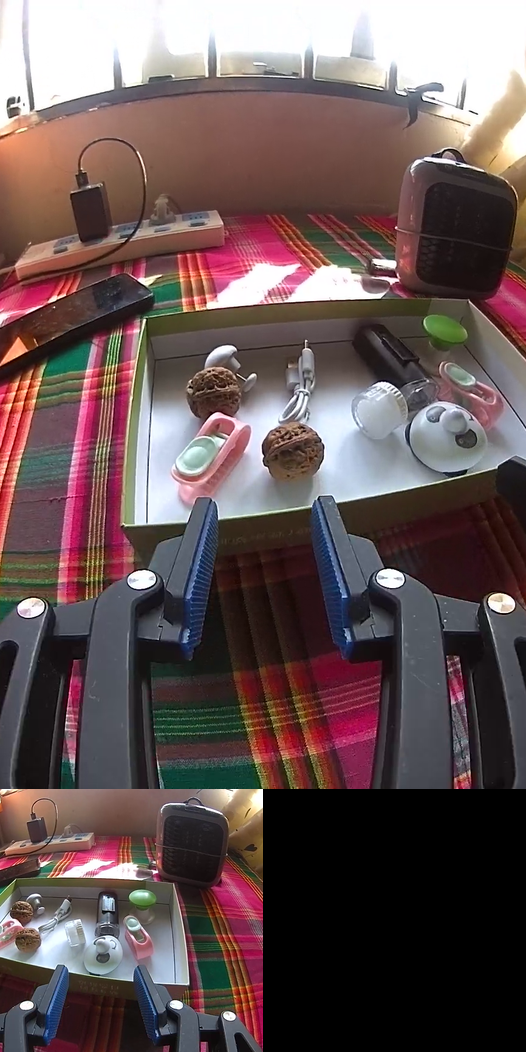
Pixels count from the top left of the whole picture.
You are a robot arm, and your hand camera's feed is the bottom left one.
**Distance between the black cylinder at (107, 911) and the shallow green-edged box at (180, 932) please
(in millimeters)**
85 millimetres

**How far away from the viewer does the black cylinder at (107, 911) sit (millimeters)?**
210 millimetres

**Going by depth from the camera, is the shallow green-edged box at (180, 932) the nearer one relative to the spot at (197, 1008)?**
No

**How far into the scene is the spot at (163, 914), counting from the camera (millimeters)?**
243 millimetres

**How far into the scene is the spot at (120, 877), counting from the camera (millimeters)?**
314 millimetres

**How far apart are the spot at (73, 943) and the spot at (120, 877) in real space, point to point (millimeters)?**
167 millimetres

